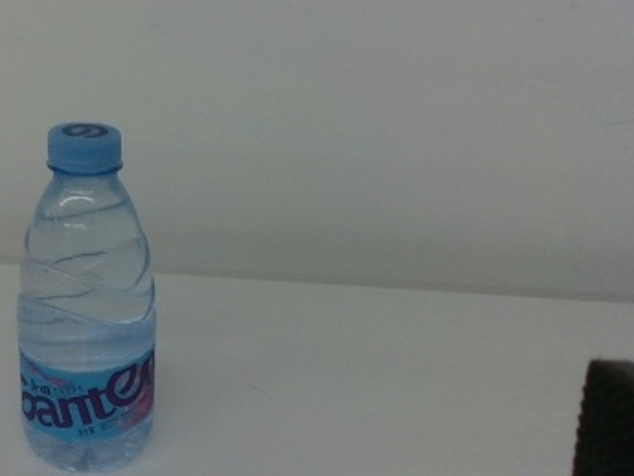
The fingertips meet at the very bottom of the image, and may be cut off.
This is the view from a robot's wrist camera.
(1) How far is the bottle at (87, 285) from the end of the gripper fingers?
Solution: 0.25 m.
